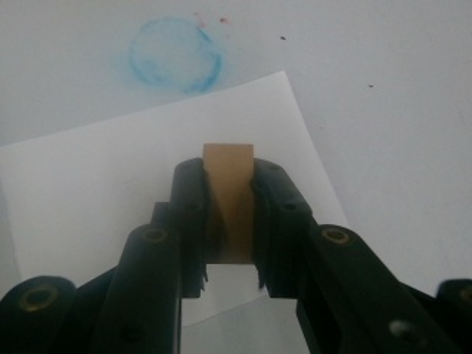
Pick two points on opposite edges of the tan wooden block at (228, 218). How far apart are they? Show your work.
Real size ≈ 3.7 cm
Edge pixels: (228, 143), (228, 263)
Apparent size = 263 - 143 = 120 px
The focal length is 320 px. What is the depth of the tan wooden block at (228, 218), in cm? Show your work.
Depth = focal length × real size / apparent size = 320 × 3.7 / 120 = 9.9 cm
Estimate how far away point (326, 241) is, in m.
0.072
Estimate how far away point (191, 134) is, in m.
0.159
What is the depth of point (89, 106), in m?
0.156
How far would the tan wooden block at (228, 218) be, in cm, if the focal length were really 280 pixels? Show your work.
Depth = focal length × real size / apparent size = 280 × 3.7 / 120 = 8.6 cm
